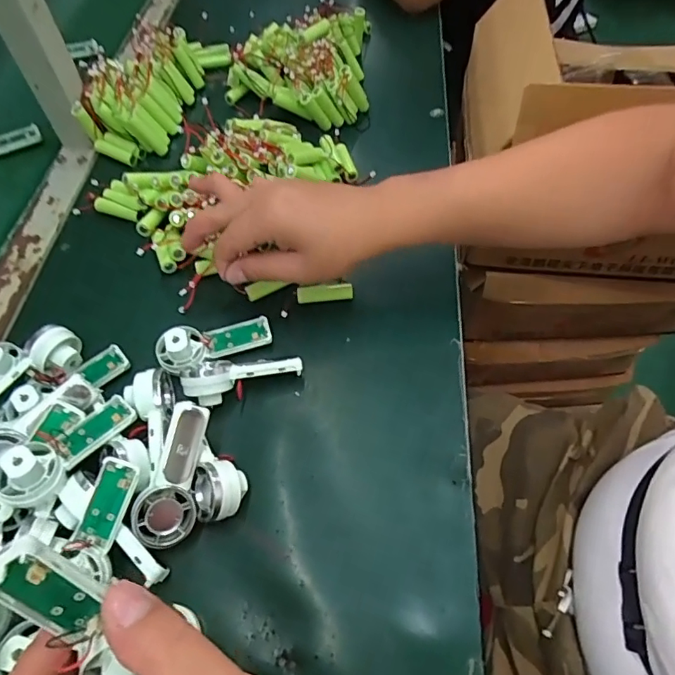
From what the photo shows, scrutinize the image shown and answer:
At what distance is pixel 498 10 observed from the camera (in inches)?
22.91

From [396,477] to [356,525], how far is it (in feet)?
0.155

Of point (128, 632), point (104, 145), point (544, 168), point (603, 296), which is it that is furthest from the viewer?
point (603, 296)

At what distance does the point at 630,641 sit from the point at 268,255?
374 millimetres

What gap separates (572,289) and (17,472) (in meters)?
0.614

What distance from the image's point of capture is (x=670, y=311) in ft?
2.253

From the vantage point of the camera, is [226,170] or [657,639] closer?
[657,639]

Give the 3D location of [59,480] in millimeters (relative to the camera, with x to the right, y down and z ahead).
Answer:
(-182, 94, 328)

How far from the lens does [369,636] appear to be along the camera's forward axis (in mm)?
324

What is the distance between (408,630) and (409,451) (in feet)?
0.395

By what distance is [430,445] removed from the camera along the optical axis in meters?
0.391

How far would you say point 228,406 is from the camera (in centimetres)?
38.8

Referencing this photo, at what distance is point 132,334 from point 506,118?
1.713 feet

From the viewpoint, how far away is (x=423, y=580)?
1.110 feet

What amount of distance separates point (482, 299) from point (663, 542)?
1.270ft

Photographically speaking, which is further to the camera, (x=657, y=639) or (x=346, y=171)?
(x=346, y=171)

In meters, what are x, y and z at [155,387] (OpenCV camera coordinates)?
(-0.136, 0.038, 0.375)

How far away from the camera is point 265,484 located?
366 millimetres

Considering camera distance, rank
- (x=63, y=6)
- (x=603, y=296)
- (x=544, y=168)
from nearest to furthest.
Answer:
(x=544, y=168) < (x=603, y=296) < (x=63, y=6)

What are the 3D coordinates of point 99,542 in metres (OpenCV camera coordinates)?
(-0.150, 0.130, 0.316)

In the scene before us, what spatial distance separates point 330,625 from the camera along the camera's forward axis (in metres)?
0.326

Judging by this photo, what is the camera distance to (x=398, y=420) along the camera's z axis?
1.329 feet

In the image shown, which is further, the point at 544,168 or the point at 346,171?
the point at 346,171
